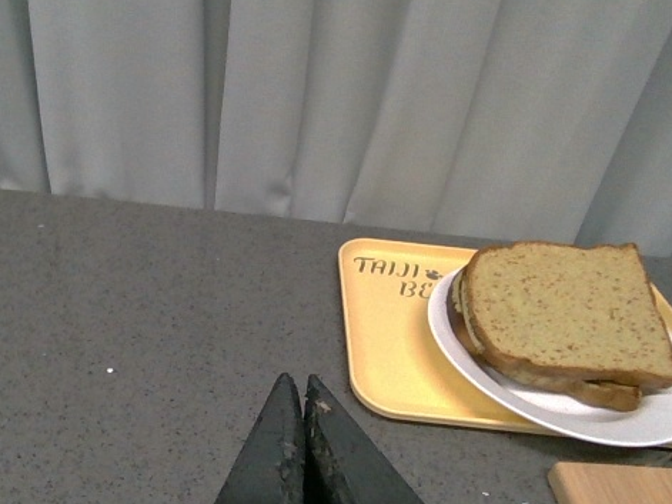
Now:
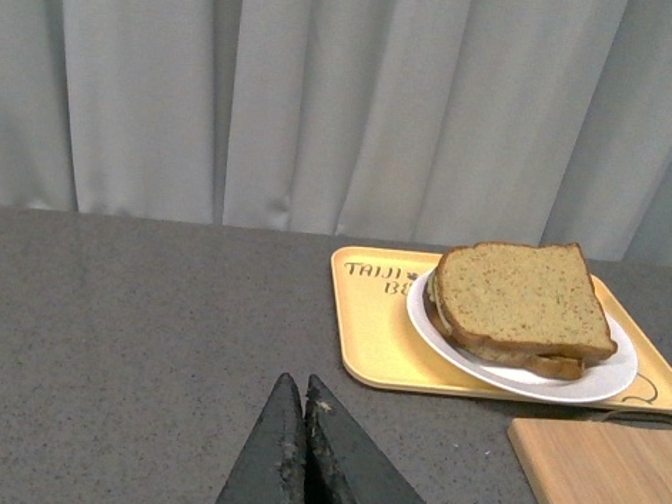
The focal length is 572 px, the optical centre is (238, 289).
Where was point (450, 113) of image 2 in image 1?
[482, 84]
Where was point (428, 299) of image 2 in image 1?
[454, 308]
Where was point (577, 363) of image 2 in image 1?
[632, 391]
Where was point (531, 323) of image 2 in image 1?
[579, 343]
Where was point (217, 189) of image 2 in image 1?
[209, 169]
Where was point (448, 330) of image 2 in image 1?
[478, 348]
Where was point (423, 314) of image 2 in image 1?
[446, 326]
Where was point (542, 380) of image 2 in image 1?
[588, 409]
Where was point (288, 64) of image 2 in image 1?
[293, 23]
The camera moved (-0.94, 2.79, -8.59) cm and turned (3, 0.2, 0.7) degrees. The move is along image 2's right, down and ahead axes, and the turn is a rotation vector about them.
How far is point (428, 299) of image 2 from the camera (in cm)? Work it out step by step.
Match in image 1: (454, 308)
Lens distortion: small
Without the rotation = (454, 308) rotated by (-3, -0.2, -0.7) degrees = (453, 335)
Parallax in y = 335 - 299 = 36 px
Pixels from centre = 335 - 289 = 46 px
Depth = (focal length × move down - pixels from centre × move ahead) / parallax = (572 × 2.79 - 46 × (-8.59)) / 36 = (1595.88 - (-395.14)) / 36 = 1991.02 / 36 = 55.3 cm
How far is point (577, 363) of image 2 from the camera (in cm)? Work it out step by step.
Match in image 1: (632, 391)
Lens distortion: small
Without the rotation = (632, 391) rotated by (-3, -0.2, -0.7) degrees = (635, 417)
Parallax in x = 635 - 577 = 58 px
Pixels from centre = 635 - 238 = 397 px
Depth = (focal length × move right - pixels from centre × move ahead) / parallax = (572 × (-0.94) - 397 × (-8.59)) / 58 = (-537.68 - (-3410.23)) / 58 = 2872.55 / 58 = 49.5 cm
